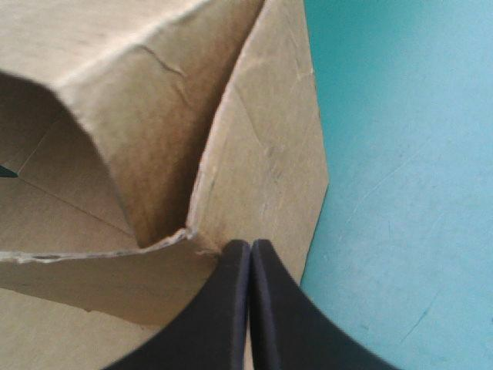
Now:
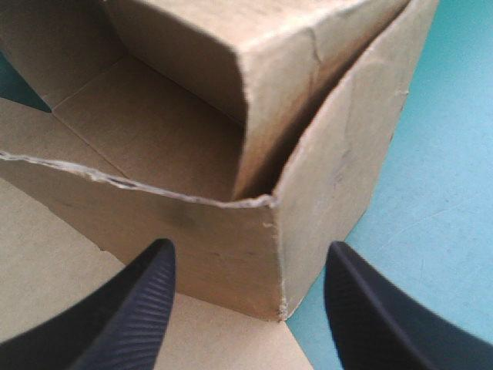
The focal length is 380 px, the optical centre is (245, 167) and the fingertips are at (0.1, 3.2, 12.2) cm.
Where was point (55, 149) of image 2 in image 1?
[29, 211]
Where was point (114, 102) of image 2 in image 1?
[72, 149]
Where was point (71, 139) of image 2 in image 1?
[42, 198]
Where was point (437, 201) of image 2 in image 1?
[391, 159]
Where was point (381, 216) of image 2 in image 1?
[343, 188]
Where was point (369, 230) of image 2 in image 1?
[334, 206]
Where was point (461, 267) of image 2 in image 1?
[426, 217]
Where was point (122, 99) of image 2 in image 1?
[79, 142]
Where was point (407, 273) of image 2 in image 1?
[376, 238]
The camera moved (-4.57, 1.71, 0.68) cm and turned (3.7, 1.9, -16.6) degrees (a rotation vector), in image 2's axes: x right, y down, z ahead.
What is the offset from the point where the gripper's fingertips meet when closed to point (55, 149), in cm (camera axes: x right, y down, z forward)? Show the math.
Same point in image 1: (29, 211)
Lens distortion: small
With the camera's turn undone = (29, 211) rotated by (-3.7, -1.9, 16.6) degrees = (4, 170)
Disparity in x = 4 - 55 = -51 px
Pixels from centre = 4 - 245 = -241 px
Depth = (focal length * move right - pixels from centre * move ahead) / disparity = (380 * (-4.57) - (-241) * 0.68) / (-51) = (-1736.6 - (-163.88)) / (-51) = -1572.72 / (-51) = 30.8 cm
Right of the camera = (x - centre x) * depth / focal length = (55 - 245) * 30.8 / 380 = -15.4 cm
Down from the camera = (y - centre y) * depth / focal length = (149 - 167) * 30.8 / 380 = -1.5 cm
Offset = (right, down, depth) - fingertips = (-15.4, -1.5, 30.8) - (0.1, 3.2, 12.2) = (-15.5, -4.7, 18.6) cm
Would closing now pinch that exact spot? no
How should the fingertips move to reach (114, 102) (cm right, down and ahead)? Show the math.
Same point in image 1: (72, 149)
Lens distortion: small
With the camera's turn undone = (72, 149) rotated by (-3.7, -1.9, 16.6) degrees = (67, 122)
Disparity in x = 67 - 114 = -47 px
Pixels from centre = 67 - 245 = -178 px
Depth = (focal length * move right - pixels from centre * move ahead) / disparity = (380 * (-4.57) - (-178) * 0.68) / (-47) = (-1736.6 - (-121.04)) / (-47) = -1615.56 / (-47) = 34.4 cm
Right of the camera = (x - centre x) * depth / focal length = (114 - 245) * 34.4 / 380 = -11.9 cm
Down from the camera = (y - centre y) * depth / focal length = (102 - 167) * 34.4 / 380 = -5.9 cm
Offset = (right, down, depth) - fingertips = (-11.9, -5.9, 34.4) - (0.1, 3.2, 12.2) = (-12.0, -9.1, 22.2) cm
Would closing now pinch that exact spot? no
